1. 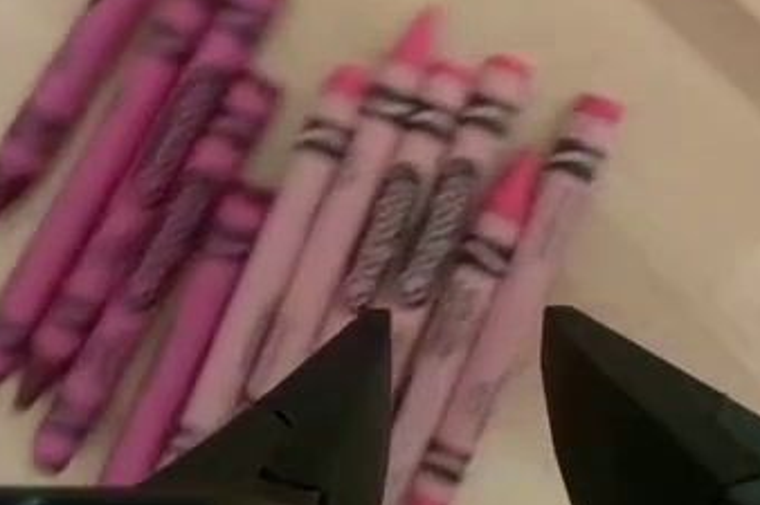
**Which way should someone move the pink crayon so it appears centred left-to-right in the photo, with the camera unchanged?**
right

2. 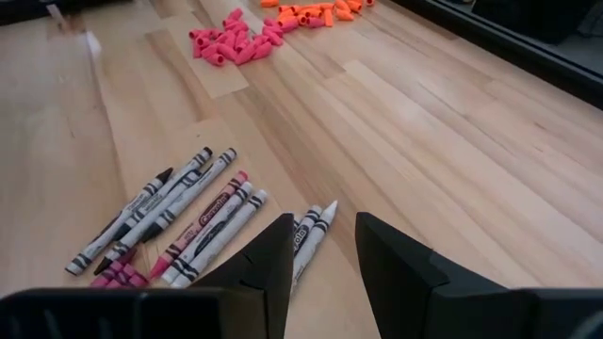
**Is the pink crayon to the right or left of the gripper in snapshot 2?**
left

